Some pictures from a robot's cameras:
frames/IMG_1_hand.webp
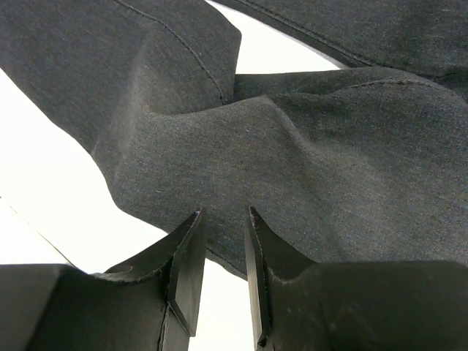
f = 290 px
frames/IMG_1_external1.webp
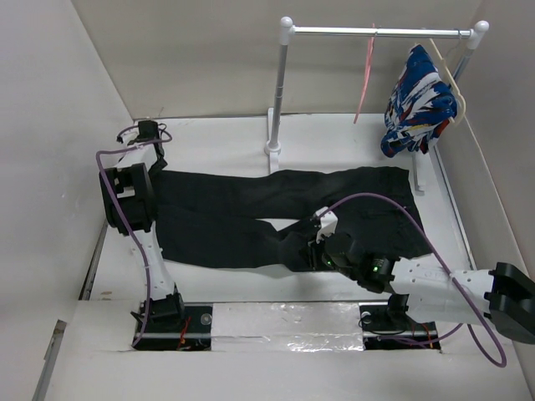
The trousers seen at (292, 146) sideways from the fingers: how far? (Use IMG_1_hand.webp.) 3.9 cm to the right
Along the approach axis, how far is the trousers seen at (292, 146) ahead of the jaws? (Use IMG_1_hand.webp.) ~4.1 cm
